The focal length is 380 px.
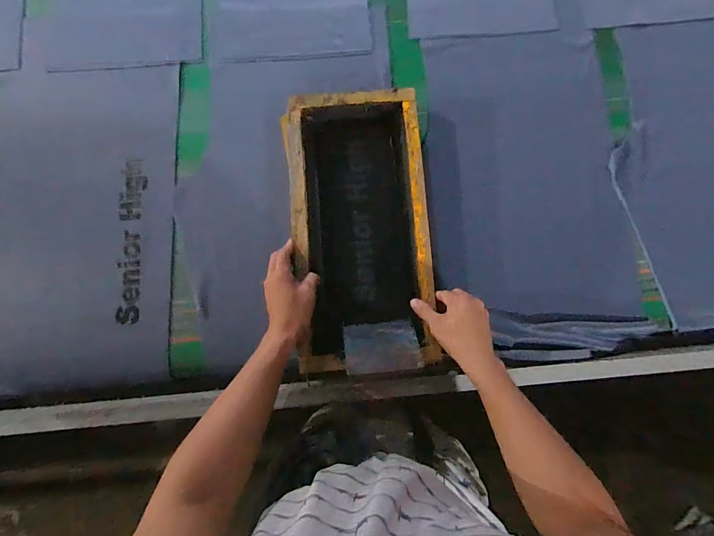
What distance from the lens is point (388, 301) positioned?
0.619 m

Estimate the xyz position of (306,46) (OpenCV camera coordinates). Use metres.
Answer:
(-0.090, -0.391, 0.680)

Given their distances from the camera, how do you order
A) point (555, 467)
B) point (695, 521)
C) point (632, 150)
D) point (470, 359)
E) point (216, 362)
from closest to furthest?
point (555, 467), point (470, 359), point (216, 362), point (632, 150), point (695, 521)

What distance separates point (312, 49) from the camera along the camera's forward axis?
0.682 meters

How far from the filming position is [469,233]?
66.0cm

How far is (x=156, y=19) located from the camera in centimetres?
72.0

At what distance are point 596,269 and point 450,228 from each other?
0.821 feet

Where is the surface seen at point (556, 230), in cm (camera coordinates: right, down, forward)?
(33.9, -6.4, 65.2)

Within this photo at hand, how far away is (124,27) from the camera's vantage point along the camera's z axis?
716mm

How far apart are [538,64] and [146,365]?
2.827 ft

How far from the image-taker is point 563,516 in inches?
16.43

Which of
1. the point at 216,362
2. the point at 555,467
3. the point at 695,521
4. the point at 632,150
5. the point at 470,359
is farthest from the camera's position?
the point at 695,521

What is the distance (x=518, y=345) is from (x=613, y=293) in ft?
0.622

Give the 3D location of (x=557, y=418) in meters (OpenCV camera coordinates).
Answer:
(0.930, 0.699, 1.782)

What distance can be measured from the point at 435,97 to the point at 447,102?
0.024 m

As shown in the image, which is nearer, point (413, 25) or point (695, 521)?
point (413, 25)

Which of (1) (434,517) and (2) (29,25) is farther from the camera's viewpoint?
(2) (29,25)

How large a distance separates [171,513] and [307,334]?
0.267m

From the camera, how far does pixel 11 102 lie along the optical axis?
2.219 feet

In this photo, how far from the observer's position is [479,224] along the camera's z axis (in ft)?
2.173

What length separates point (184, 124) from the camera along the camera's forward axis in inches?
26.27

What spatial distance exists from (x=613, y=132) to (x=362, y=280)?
52.6cm
